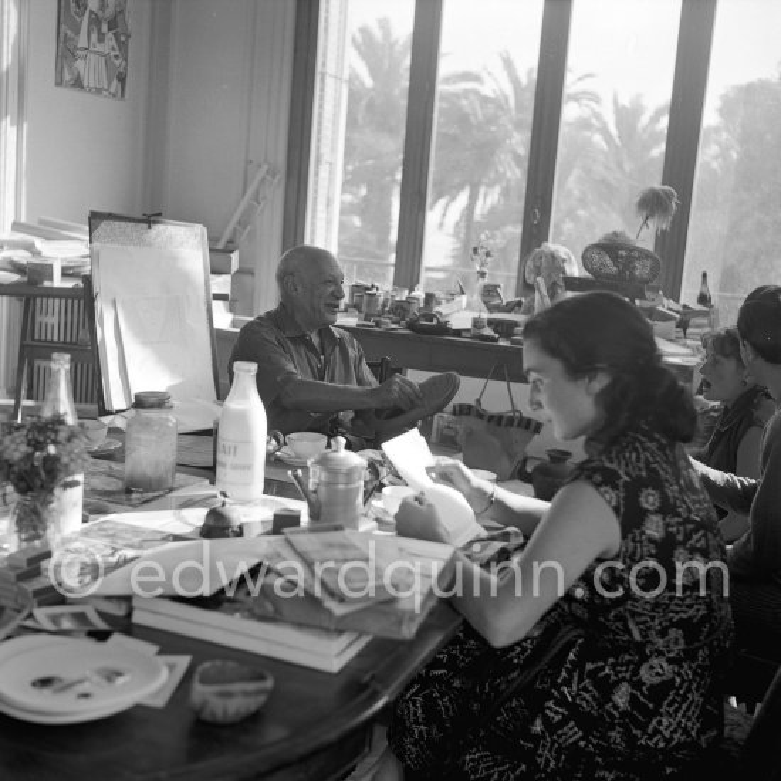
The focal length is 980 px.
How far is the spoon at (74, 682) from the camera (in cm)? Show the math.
Edges: (31, 686), (126, 673)
Physical size parallel to the image plane: about 10.0 cm
Size in the image = sqrt((126 - 31)^2 + (686 - 673)^2) = 96 px
Distance = focal length * physical size / size in the image = 980 * 10.0 / 96 = 102.1 cm
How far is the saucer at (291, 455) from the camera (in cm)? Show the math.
Edges: (274, 453), (307, 463)
Physical size parallel to the image plane: about 7.4 cm
Size in the image = sqrt((307 - 274)^2 + (463 - 453)^2) = 34 px
Distance = focal length * physical size / size in the image = 980 * 7.4 / 34 = 213.3 cm
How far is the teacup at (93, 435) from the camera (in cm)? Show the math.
Edges: (80, 428), (108, 428)
Physical size parallel to the image plane: about 6.0 cm
Size in the image = 108 - 80 = 28 px
Distance = focal length * physical size / size in the image = 980 * 6.0 / 28 = 210.0 cm
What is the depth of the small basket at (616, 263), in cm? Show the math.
Edges: (581, 259), (660, 267)
Physical size parallel to the image plane: about 35.4 cm
Size in the image = sqrt((660 - 581)^2 + (267 - 259)^2) = 79 px
Distance = focal length * physical size / size in the image = 980 * 35.4 / 79 = 439.1 cm
